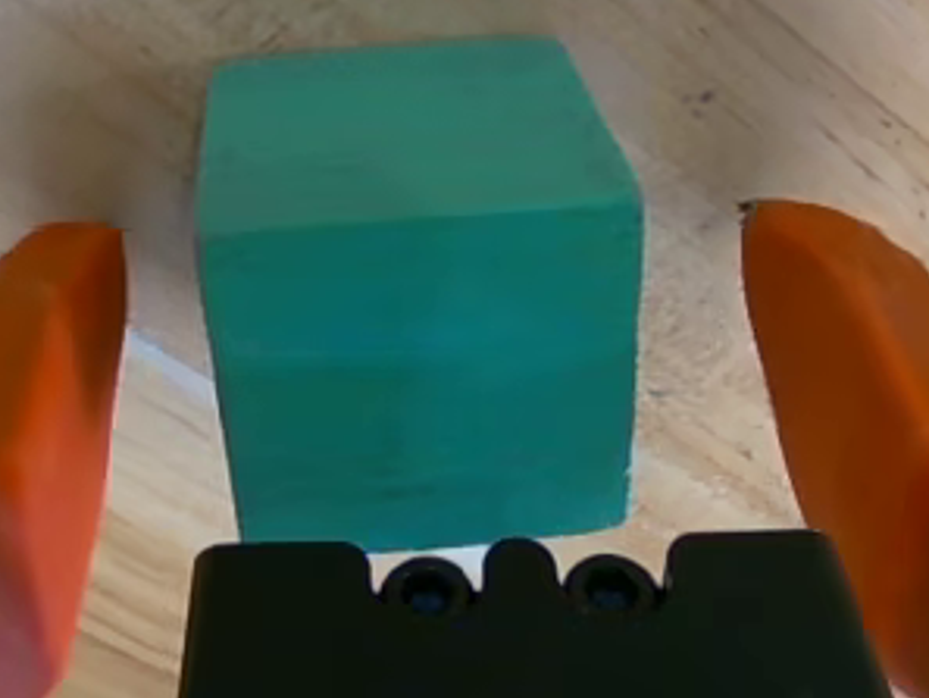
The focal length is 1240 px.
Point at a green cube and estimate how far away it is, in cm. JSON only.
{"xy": [414, 211], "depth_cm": 11.0}
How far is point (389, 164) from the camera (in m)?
0.116
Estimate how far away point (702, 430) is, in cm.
17.5
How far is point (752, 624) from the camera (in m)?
0.074
